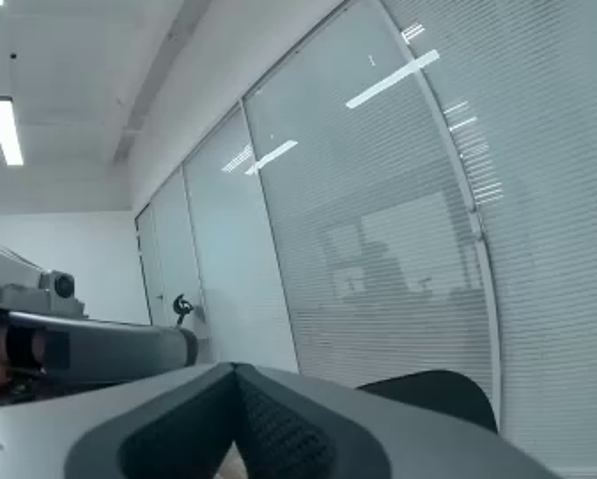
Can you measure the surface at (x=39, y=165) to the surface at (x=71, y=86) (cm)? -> Approximately 180.2 cm.
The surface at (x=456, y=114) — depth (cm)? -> That's 101.1 cm.
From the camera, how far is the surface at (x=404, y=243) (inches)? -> About 48.5 in.
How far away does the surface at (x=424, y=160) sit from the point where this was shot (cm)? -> 113.1 cm from the camera.
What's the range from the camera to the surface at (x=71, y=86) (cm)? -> Somewhere near 222.2 cm.
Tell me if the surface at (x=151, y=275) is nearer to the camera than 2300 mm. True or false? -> False
